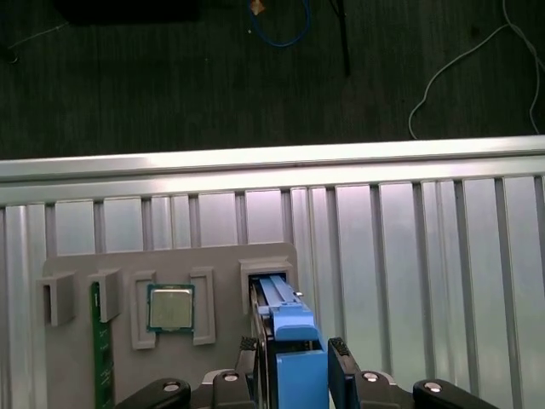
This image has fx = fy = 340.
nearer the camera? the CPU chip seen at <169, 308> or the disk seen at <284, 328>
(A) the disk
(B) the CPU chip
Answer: (A) the disk
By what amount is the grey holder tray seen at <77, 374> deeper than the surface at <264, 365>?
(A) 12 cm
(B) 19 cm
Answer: (A) 12 cm
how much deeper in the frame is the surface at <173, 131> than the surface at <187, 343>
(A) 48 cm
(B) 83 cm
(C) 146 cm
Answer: (B) 83 cm
